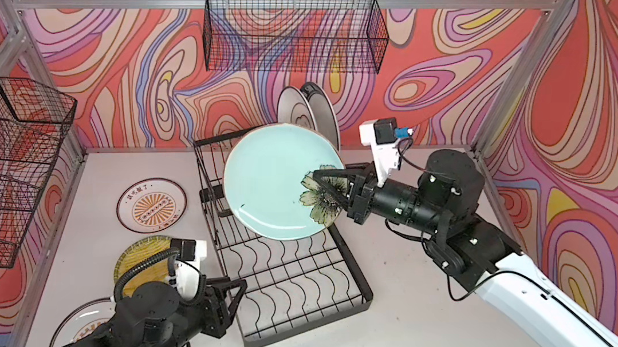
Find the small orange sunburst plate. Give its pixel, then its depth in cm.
(148, 205), 109.8 cm
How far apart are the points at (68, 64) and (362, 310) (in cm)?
91.4
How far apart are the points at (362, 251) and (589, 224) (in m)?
0.456
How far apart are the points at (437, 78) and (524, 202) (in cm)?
38.6
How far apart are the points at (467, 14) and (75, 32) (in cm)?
91.1
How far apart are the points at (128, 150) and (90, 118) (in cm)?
14.2
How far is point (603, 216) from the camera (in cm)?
81.6
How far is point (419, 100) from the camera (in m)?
1.147
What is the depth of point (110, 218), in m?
1.092
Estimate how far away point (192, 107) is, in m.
1.159
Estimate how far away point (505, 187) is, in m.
1.161
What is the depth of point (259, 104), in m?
1.166
